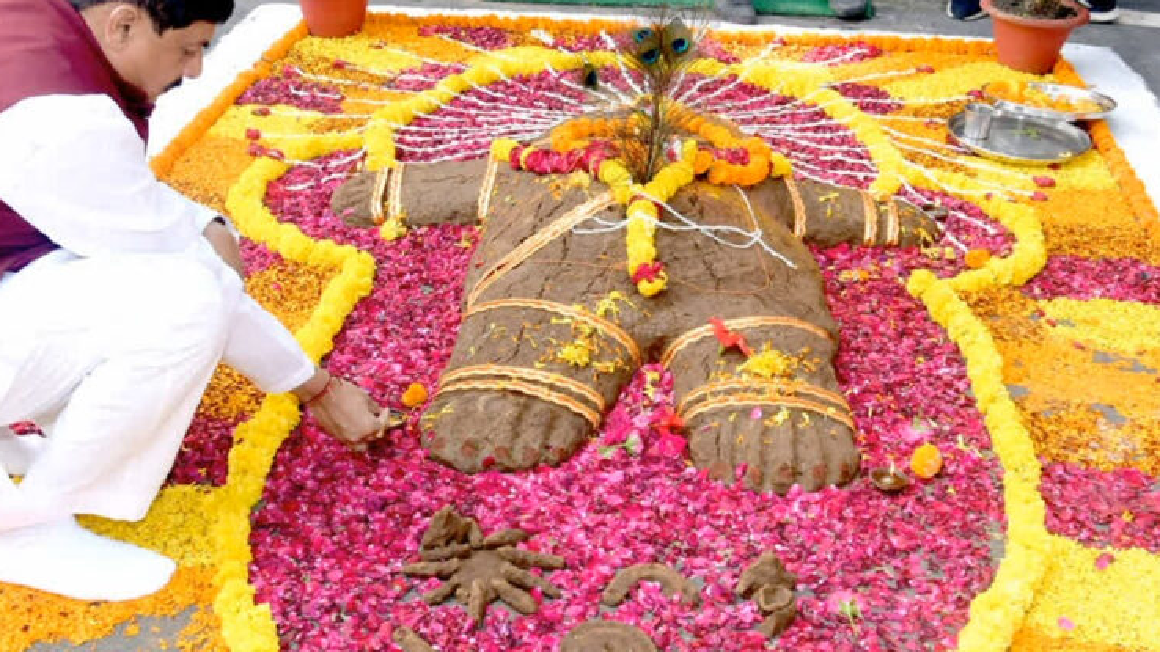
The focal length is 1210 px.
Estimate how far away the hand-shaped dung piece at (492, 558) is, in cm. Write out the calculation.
Edge pixels: (423, 534), (558, 596)
Physical span ≈ 29.4 cm
Span in the image = √((558 − 423)² + (596 − 534)²) = 149 px
Depth = focal length × physical span ÷ span in the image = 1210 × 29.4 ÷ 149 = 238.8 cm
